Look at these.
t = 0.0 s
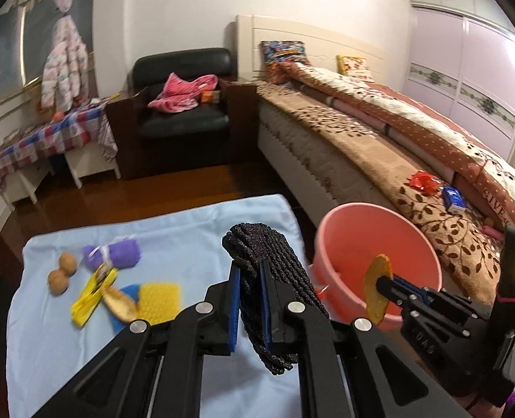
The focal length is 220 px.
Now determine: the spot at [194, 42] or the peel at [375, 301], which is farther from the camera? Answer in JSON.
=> {"answer": "spot at [194, 42]"}
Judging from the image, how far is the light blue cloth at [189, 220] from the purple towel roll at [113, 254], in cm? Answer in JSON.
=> {"answer_cm": 13.3}
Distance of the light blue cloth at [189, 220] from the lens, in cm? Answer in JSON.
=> {"answer_cm": 33.0}
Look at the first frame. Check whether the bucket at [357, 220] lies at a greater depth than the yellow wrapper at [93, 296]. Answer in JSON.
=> {"answer": true}
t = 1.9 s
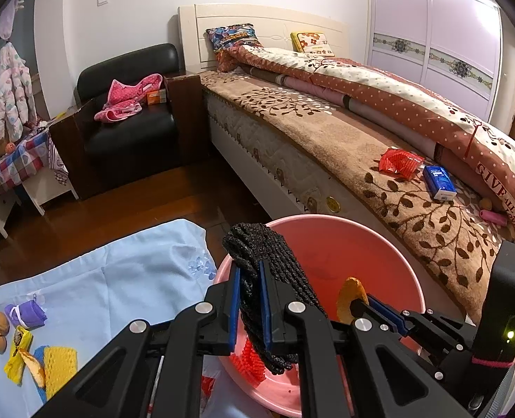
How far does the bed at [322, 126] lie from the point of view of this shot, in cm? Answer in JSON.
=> {"answer_cm": 51.9}
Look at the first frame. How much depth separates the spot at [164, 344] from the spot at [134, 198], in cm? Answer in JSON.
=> {"answer_cm": 107.7}
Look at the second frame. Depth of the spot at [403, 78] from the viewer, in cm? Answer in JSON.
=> {"answer_cm": 122.3}
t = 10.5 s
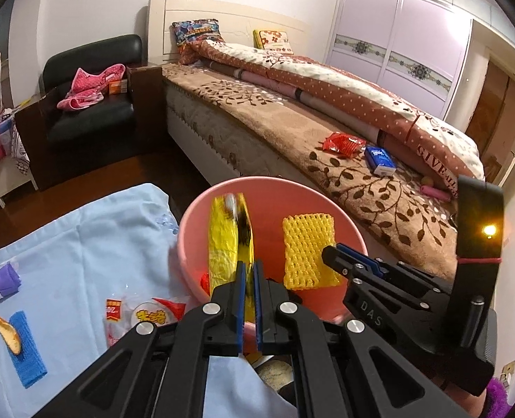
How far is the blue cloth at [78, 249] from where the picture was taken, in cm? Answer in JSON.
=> {"answer_cm": 20.4}
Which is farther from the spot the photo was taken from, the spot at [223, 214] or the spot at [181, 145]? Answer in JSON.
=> {"answer": "spot at [181, 145]"}
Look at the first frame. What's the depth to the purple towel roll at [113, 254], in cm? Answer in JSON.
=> {"answer_cm": 24.9}
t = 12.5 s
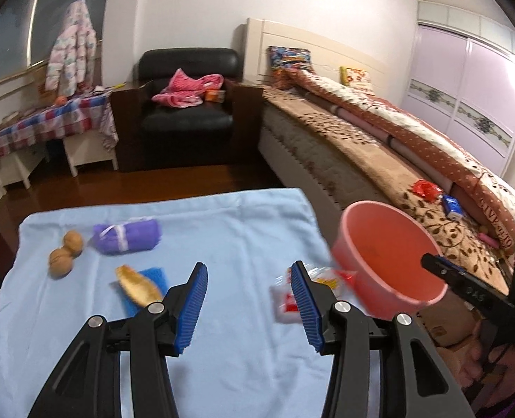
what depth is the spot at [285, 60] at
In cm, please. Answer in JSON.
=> {"answer_cm": 145.6}
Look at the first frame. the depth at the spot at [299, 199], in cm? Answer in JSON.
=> {"answer_cm": 100.2}
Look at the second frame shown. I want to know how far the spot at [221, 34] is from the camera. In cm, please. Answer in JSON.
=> {"answer_cm": 120.7}
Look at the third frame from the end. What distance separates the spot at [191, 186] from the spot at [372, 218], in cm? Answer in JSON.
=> {"answer_cm": 96.2}
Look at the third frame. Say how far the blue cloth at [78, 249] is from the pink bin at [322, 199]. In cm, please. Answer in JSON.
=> {"answer_cm": 35.0}
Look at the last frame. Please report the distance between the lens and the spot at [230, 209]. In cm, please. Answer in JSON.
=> {"answer_cm": 33.0}
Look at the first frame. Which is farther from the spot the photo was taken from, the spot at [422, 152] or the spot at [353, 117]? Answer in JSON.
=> {"answer": "spot at [353, 117]"}
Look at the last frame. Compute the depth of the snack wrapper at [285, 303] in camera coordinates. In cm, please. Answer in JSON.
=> {"answer_cm": 21.7}
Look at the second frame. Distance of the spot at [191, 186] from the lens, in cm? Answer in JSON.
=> {"answer_cm": 112.9}
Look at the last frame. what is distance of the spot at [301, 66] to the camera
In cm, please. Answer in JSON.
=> {"answer_cm": 148.5}
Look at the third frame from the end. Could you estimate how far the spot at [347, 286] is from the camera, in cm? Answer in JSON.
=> {"answer_cm": 17.0}
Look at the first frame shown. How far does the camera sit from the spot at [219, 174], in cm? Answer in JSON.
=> {"answer_cm": 133.3}
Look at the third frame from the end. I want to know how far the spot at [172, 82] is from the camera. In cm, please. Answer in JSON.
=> {"answer_cm": 92.1}
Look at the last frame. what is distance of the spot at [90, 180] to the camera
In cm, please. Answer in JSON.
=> {"answer_cm": 111.5}
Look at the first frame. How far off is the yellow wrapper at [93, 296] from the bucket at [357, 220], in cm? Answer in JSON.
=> {"answer_cm": 43.5}
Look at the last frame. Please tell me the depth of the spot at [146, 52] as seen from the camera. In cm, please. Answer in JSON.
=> {"answer_cm": 120.3}
